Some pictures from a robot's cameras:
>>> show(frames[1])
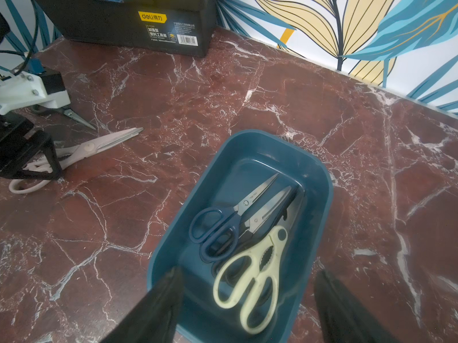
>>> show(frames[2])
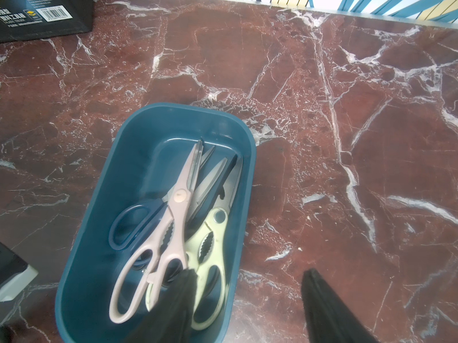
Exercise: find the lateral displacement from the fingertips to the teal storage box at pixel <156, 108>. left by 116 millimetres
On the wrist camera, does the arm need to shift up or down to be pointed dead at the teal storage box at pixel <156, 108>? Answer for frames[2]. up
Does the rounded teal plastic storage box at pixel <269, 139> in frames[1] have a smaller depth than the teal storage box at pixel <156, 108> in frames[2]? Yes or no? no
